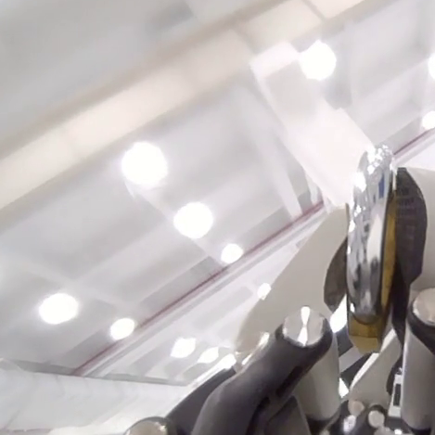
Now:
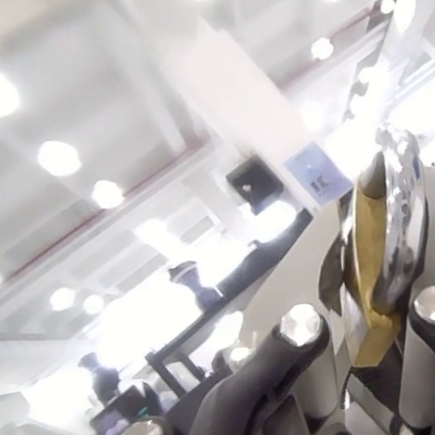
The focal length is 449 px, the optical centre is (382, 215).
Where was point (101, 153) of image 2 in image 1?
[229, 216]
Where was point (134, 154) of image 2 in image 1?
[256, 218]
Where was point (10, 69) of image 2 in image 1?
[162, 143]
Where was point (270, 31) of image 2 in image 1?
[383, 106]
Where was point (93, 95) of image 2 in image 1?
[227, 165]
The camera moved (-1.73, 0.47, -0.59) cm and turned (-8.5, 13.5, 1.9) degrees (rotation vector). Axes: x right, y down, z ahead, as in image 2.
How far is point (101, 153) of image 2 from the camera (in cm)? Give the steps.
Match in image 1: (229, 216)
Lens distortion: too large to triangulate
Depth ≈ 412.8 cm
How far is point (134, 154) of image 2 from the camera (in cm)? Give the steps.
Match in image 1: (256, 218)
Lens distortion: small
Corrected for the turn = (256, 218) rotated by (8.5, -13.5, -1.9) degrees = (128, 154)
Shift in x = 128 - 134 = -6 px, too small to triangulate
Depth ≈ 449.8 cm
